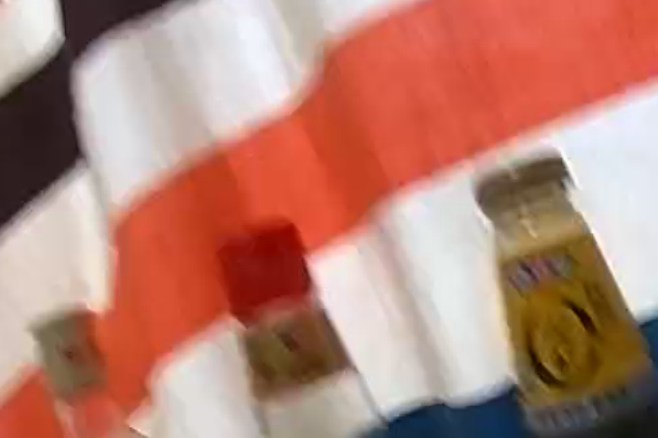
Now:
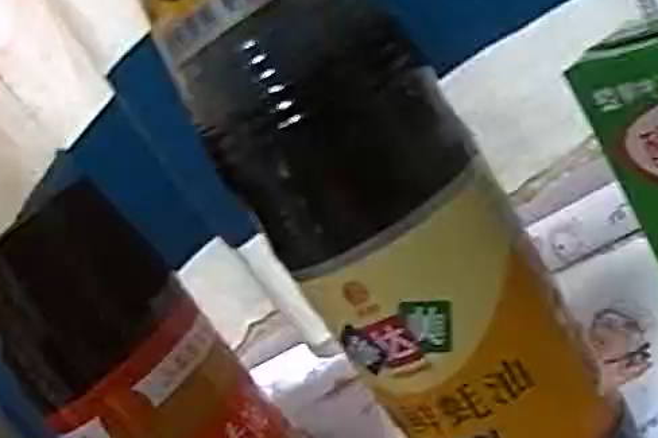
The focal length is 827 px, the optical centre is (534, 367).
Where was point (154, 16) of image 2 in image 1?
[530, 389]
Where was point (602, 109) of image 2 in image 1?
out of view
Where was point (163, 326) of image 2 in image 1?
out of view
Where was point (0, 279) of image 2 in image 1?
out of view
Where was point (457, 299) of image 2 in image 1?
out of view
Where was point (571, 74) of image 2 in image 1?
out of view
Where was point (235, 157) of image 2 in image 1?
out of view
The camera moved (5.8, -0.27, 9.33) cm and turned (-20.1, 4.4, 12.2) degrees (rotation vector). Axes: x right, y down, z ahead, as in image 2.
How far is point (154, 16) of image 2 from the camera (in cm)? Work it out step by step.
Match in image 1: (530, 389)
Lens distortion: too large to triangulate
Depth by eye ≈ 16.3 cm
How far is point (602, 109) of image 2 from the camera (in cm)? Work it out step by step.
Match in image 1: out of view, so can't triangulate
Depth by eye ≈ 20.0 cm
